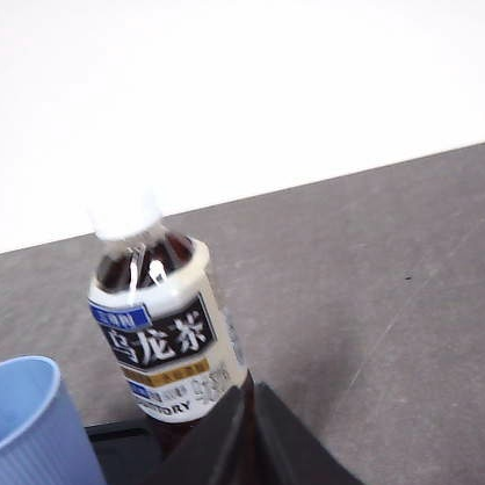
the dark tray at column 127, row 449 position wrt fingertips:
left by 87mm, down by 184mm and forward by 207mm
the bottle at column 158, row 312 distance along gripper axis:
108mm
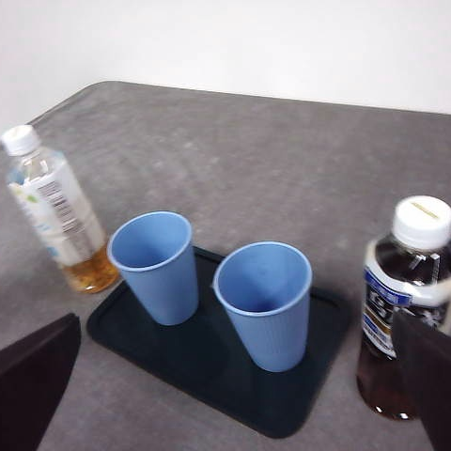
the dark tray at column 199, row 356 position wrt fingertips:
left by 36mm, down by 210mm and forward by 249mm
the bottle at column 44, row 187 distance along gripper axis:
296mm
